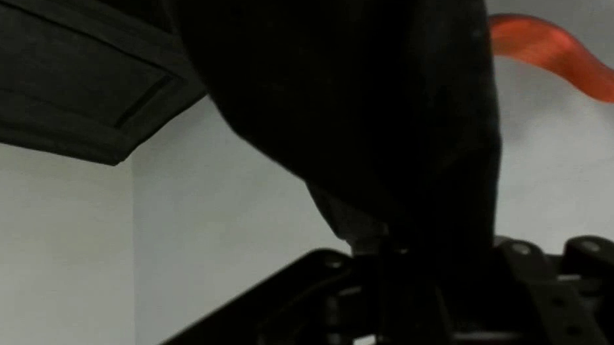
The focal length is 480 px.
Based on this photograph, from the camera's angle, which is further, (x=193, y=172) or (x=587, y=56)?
(x=193, y=172)

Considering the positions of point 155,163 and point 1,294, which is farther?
point 155,163

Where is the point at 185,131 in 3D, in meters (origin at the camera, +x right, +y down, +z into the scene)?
(-0.300, -0.101, 1.209)

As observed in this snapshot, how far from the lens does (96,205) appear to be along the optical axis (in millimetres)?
1260

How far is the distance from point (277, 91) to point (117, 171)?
128.5cm

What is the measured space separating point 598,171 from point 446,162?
473 millimetres

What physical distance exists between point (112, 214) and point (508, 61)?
104.2 centimetres

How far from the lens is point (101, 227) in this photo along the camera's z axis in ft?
4.082

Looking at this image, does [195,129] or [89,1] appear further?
[195,129]

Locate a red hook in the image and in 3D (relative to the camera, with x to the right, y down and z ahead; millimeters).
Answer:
(564,56), at (122, -55, 228)

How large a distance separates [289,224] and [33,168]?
710 mm

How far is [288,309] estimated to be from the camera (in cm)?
10.1

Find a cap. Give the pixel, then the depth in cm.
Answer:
(346, 92), 15.2 cm

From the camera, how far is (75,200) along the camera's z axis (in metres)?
1.232

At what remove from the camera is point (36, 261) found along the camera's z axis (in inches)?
44.01

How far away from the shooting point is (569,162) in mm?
551

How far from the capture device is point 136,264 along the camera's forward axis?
125.1 cm

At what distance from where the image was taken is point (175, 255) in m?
1.136

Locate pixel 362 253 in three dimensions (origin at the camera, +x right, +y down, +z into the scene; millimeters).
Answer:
(15, 23, 132)
